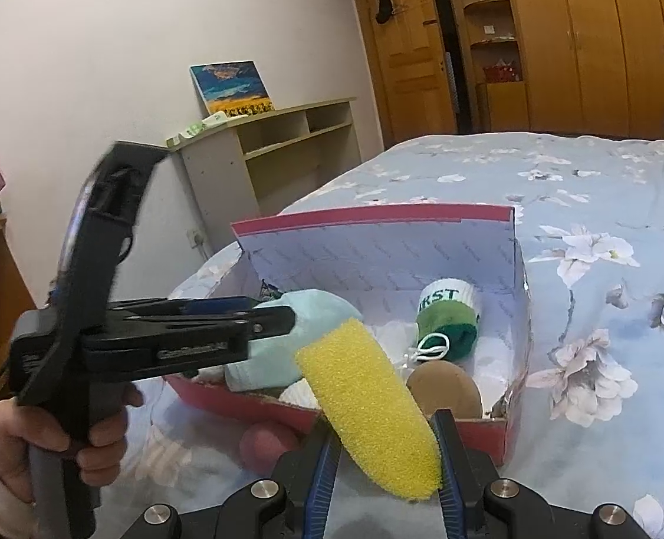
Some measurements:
> What's the range from the camera to the spot at pixel <477, 92>, in mm? Just the number.
2832
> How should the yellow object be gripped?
Hold it gently by its sides, since it looks soft and could be squashed.
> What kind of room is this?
It looks like a bedroom, with a large bed and wooden cupboards.
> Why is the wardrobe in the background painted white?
It isn't white; it's brown wood.
